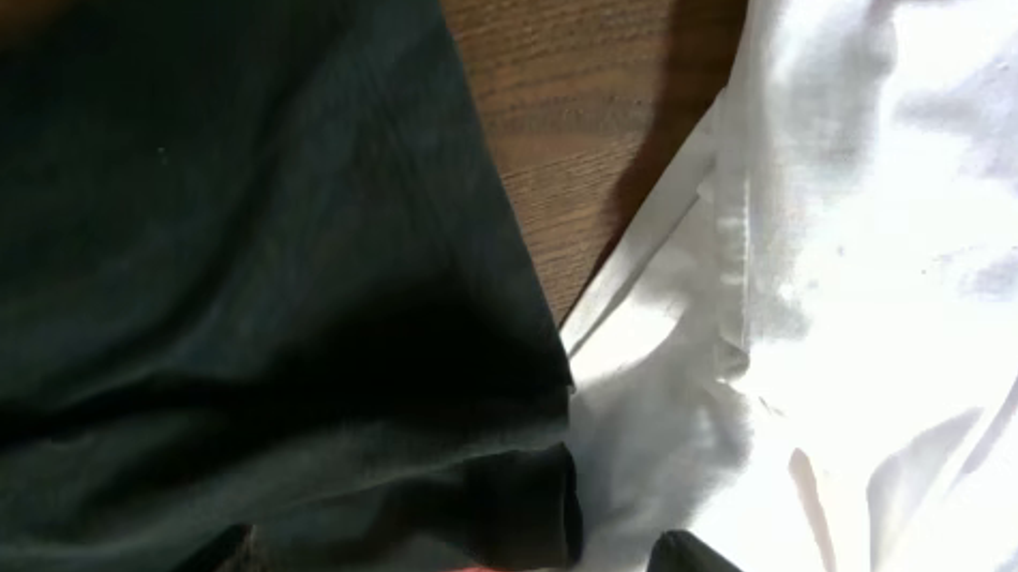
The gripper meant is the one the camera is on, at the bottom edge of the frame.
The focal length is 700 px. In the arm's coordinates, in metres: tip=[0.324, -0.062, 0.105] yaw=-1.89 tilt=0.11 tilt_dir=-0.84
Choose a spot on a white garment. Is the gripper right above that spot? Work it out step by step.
White garment: at (892, 247)
Going straight down, the gripper lands at: (437, 305)
Gap right in the image: about 0.116 m
Gap up in the image: about 0.022 m
Image right, in the arm's axes = (cos(yaw), sin(yaw)) = (cos(-1.89), sin(-1.89)) = (-0.314, -0.949)
Image up, in the arm's axes = (-sin(yaw), cos(yaw)) = (0.949, -0.314)
Move = gap right * image right + gap up * image up = 0.116 * (-0.314, -0.949) + 0.022 * (0.949, -0.314) = (-0.016, -0.117) m
Target = tip + move = (0.324, -0.062) + (-0.016, -0.117) = (0.308, -0.179) m
Length of the move = sqrt((-0.016)^2 + (-0.117)^2) = 0.118 m
Lined up (within 0.02 m)? 0.118 >= 0.02, so no
